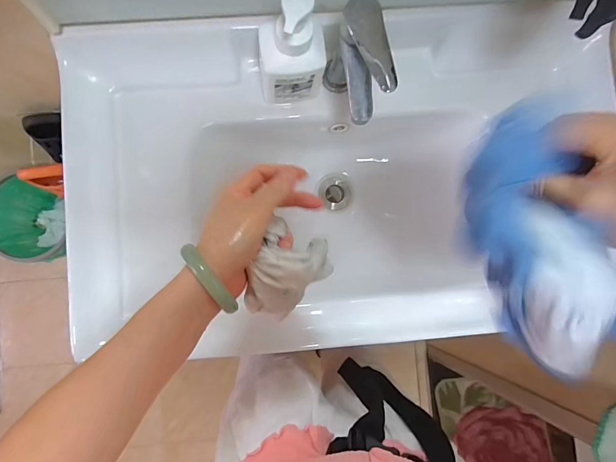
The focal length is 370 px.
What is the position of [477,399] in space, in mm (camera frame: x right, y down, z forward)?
(570, 572, 1277)

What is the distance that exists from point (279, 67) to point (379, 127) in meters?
0.233

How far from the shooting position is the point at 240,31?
54.2 centimetres

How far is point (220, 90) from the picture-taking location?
0.571 metres

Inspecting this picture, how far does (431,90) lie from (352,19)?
23.6 centimetres

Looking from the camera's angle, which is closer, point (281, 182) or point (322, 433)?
point (281, 182)

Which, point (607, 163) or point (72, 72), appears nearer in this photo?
point (607, 163)

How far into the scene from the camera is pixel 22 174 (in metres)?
0.680

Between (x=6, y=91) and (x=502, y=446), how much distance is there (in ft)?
6.342

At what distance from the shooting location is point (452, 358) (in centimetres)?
115.8

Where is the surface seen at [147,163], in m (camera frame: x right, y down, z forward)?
(-0.247, -0.103, 0.554)

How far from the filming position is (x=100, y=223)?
512 millimetres

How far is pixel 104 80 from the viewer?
513 mm

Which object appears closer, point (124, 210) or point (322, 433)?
point (322, 433)

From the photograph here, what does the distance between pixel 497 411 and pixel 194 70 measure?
136.5 cm

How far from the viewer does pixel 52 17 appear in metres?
0.459

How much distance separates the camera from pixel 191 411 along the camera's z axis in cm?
127.5

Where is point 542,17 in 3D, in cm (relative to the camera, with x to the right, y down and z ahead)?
(31.0, -28.4, 52.9)

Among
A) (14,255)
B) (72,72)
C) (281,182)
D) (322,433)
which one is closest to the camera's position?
(281,182)

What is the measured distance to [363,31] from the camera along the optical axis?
0.426 meters

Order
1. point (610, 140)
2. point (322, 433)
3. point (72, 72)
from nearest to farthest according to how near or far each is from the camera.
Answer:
point (610, 140) < point (322, 433) < point (72, 72)

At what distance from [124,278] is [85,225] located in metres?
0.093

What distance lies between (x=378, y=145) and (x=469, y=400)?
3.455ft
